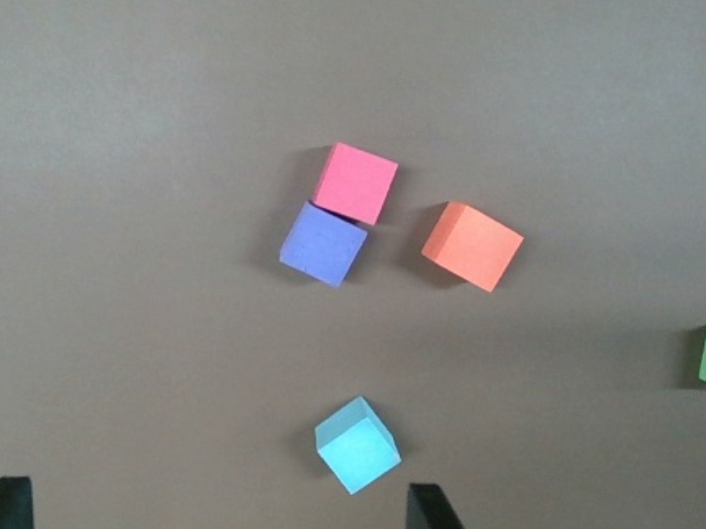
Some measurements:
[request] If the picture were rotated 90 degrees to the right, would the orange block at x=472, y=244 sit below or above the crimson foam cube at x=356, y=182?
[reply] Below
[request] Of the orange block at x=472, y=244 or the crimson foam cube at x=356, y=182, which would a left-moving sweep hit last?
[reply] The crimson foam cube
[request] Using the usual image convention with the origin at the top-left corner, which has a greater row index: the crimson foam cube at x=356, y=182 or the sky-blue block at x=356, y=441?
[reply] The sky-blue block
